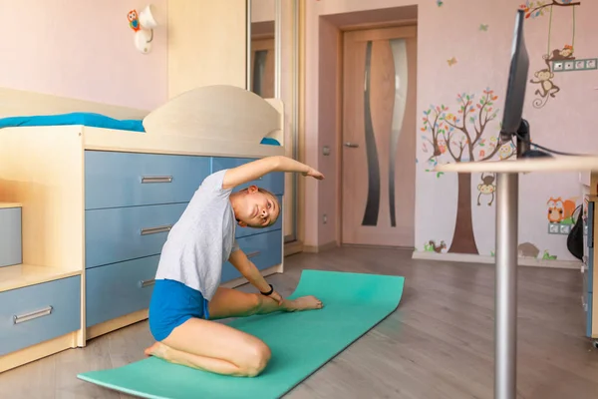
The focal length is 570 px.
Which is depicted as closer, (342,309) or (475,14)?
(342,309)

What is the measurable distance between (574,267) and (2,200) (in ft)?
11.2

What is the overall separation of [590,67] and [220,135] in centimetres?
253

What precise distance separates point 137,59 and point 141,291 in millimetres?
1746

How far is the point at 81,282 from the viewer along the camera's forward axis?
2002 mm

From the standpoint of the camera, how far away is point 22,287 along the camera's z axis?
1789 millimetres

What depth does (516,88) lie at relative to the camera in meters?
1.10

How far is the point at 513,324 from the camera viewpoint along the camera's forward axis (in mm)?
1201

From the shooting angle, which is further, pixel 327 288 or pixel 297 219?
pixel 297 219

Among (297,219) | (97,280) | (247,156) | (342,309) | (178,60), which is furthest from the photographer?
(297,219)

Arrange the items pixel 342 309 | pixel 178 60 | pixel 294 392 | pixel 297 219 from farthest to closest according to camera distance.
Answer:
pixel 297 219 > pixel 178 60 > pixel 342 309 > pixel 294 392

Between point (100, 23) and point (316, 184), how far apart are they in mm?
2030

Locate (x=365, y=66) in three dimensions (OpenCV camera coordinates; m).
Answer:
(0.56, -1.13, 4.85)

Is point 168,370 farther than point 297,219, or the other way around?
point 297,219

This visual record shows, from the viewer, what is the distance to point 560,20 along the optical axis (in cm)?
379

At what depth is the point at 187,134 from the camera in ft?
8.45

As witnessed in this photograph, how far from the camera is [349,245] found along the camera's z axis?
195 inches

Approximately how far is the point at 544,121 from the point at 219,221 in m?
2.85

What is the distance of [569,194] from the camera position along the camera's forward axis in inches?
150

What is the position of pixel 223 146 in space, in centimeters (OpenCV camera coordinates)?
(-37, -26, 282)

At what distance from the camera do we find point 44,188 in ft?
6.77

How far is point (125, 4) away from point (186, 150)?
1374mm

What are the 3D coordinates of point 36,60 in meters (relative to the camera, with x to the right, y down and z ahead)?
(-1.30, -0.69, 2.81)
